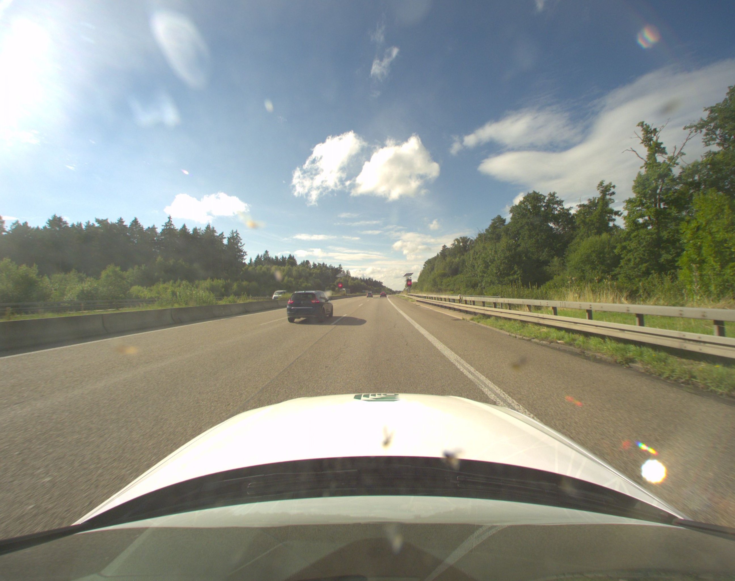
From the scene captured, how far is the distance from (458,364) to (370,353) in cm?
210

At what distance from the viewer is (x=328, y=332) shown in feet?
34.8

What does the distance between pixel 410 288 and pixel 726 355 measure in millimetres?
73738

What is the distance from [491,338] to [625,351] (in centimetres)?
333

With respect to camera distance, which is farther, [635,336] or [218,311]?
[218,311]

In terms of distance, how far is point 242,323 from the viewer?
1434 centimetres

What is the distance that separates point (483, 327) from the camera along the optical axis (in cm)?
1153

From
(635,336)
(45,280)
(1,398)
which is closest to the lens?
(1,398)

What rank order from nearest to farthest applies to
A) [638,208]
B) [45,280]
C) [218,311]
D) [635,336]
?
[635,336] → [218,311] → [45,280] → [638,208]

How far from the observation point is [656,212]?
3492 centimetres

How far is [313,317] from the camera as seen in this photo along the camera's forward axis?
1231 cm

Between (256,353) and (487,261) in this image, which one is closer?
(256,353)

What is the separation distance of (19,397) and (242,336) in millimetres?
5659

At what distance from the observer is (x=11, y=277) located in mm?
25996

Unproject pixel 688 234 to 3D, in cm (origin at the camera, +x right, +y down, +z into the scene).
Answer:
(1362, -232, 1185)

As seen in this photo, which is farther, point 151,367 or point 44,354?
point 44,354

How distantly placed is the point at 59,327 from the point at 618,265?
2474 inches

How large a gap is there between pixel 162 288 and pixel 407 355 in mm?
82269

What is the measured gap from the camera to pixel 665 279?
14575 mm

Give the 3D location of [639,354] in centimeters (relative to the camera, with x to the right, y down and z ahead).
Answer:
(545, 132, 562)

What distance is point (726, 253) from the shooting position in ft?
35.1

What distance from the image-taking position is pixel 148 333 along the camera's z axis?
11.1 meters

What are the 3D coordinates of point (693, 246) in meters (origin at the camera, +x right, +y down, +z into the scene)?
(13.66, -1.79, 11.71)
